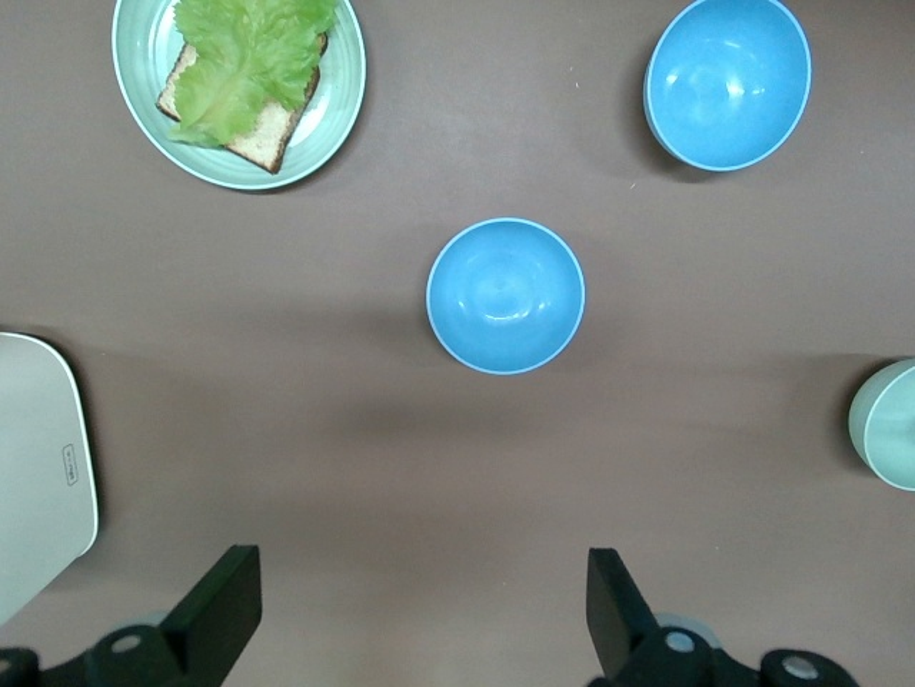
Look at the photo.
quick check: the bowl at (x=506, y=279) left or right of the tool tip Right.
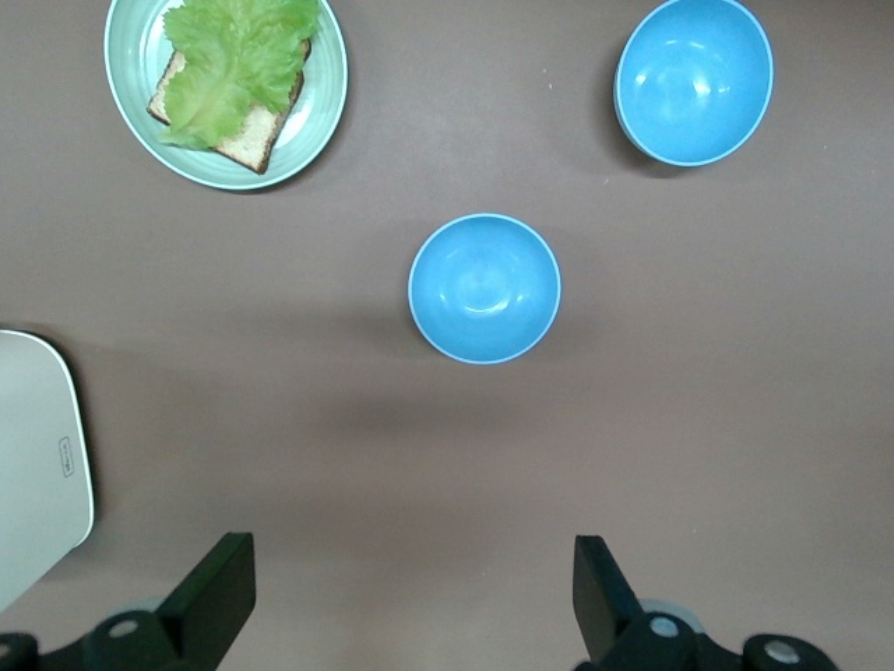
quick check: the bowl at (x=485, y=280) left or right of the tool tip Right.
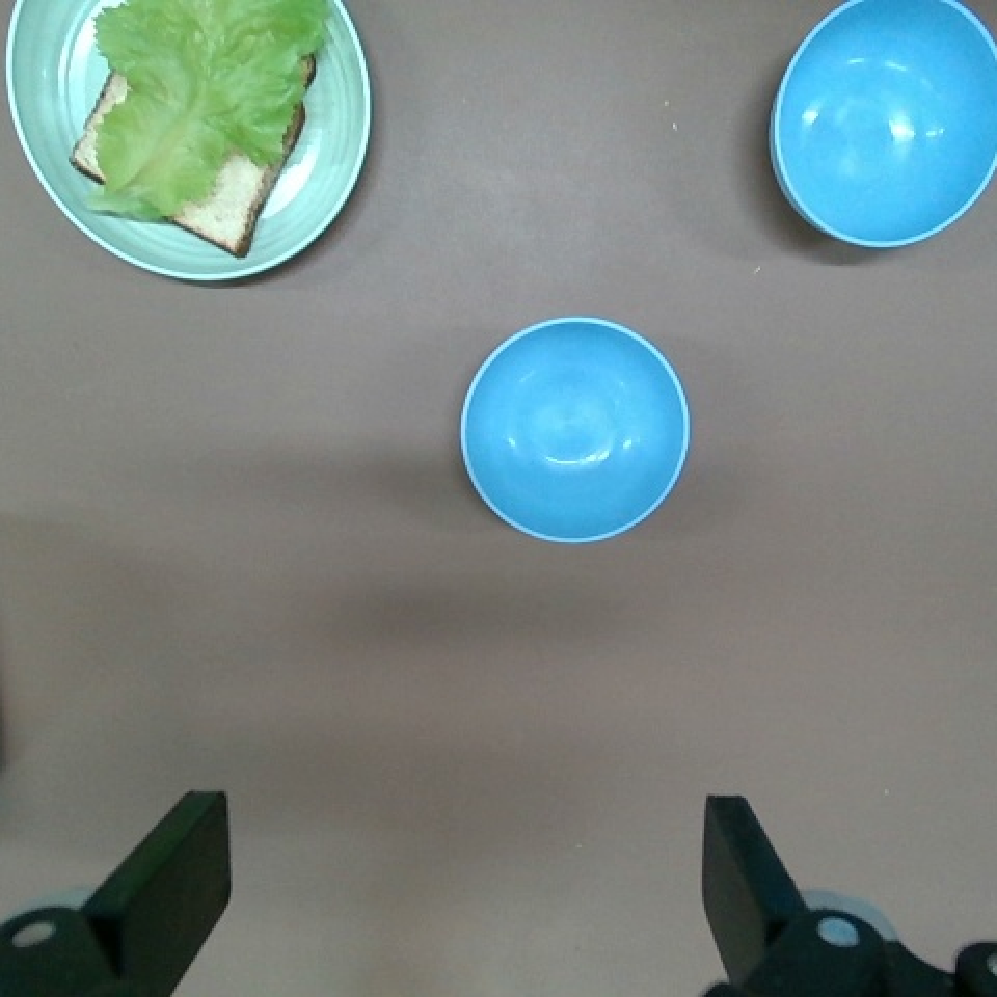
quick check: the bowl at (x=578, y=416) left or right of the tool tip Right.
